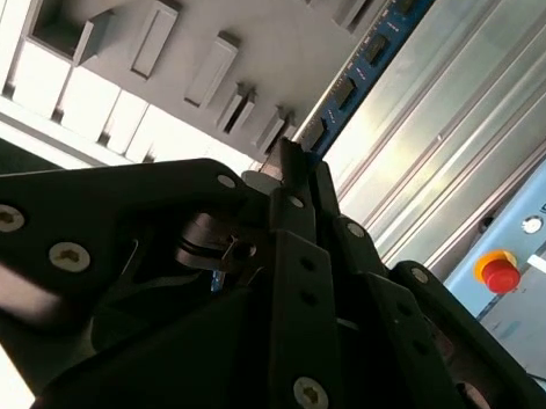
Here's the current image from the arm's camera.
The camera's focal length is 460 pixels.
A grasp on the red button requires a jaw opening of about 28 mm.
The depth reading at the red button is 382 mm.
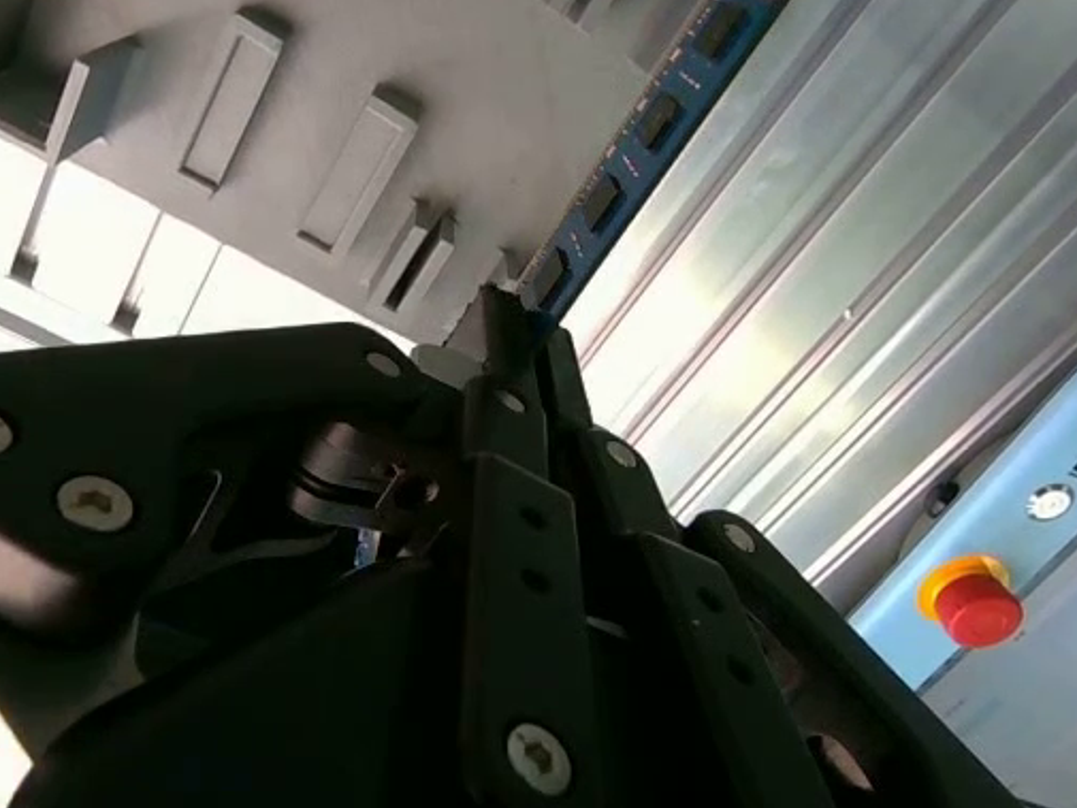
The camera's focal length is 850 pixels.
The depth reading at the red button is 327 mm.
